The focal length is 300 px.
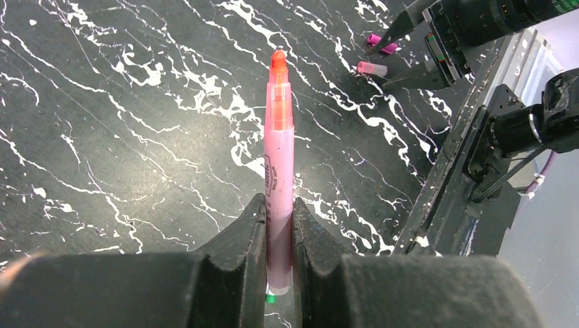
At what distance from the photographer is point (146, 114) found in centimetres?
26.9

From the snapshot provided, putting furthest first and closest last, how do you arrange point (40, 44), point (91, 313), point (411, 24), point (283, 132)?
point (411, 24) > point (40, 44) > point (283, 132) > point (91, 313)

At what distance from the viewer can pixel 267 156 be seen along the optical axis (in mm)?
106

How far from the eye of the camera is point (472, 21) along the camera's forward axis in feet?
0.921

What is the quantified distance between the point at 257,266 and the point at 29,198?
235 mm

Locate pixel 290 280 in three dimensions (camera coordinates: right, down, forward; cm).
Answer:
(0.3, 4.7, 12.3)

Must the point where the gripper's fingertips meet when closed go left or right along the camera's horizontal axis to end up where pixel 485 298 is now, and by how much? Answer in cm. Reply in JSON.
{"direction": "right", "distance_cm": 2.4}

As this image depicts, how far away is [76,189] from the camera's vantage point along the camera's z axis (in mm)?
236

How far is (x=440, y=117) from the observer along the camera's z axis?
42.0cm

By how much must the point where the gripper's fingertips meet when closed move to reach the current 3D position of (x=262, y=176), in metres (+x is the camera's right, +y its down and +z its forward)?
(-0.019, -0.008, 0.150)

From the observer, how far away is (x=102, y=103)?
256mm

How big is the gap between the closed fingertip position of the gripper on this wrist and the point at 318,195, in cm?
17.5

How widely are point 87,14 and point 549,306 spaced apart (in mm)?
681

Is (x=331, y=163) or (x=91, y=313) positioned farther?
(x=331, y=163)

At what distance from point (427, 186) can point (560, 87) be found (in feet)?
0.650

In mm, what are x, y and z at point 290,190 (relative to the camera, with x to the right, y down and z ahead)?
(2, 9, 111)

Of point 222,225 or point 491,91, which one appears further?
point 491,91

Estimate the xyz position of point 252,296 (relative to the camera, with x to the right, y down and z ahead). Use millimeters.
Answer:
(-8, 32, 72)

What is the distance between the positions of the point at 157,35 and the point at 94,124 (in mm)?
107

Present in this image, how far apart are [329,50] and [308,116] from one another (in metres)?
0.098

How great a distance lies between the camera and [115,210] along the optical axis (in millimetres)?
244

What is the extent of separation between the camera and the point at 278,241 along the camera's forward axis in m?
0.115

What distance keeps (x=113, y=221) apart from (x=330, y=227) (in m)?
0.206

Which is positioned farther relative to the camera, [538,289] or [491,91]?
[491,91]

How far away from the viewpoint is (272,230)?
114 millimetres

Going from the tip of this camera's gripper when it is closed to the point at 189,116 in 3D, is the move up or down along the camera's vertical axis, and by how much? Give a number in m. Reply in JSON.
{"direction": "up", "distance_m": 0.066}

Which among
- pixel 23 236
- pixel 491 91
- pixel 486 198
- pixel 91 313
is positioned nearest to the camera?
pixel 91 313
